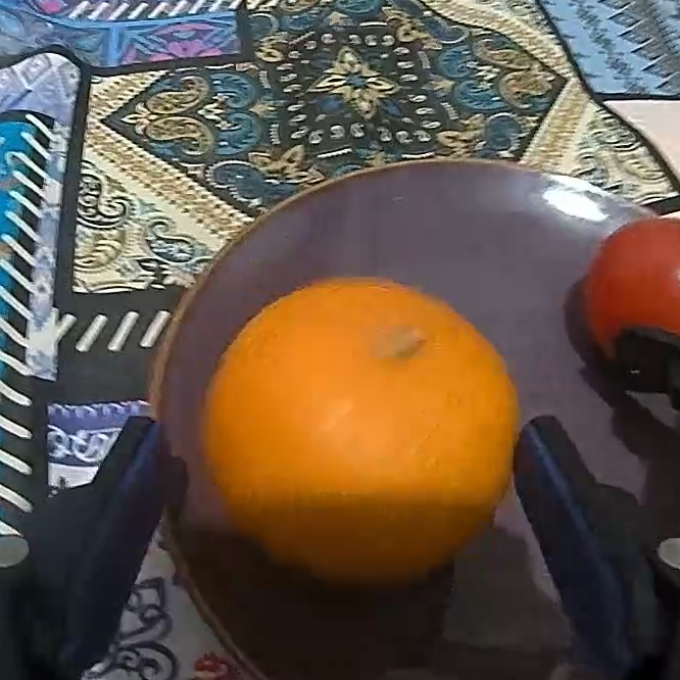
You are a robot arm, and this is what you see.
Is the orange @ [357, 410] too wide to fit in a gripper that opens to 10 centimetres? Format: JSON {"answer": false}
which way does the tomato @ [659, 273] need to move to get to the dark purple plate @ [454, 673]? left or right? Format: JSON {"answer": "left"}
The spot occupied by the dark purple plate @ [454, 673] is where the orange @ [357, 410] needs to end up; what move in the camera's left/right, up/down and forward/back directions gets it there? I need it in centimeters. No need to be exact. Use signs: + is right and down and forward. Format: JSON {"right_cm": 2, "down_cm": 7, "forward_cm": 2}
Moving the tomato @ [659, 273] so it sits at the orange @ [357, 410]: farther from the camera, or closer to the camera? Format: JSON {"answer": "closer"}
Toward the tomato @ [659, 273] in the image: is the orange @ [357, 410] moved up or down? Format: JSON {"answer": "up"}
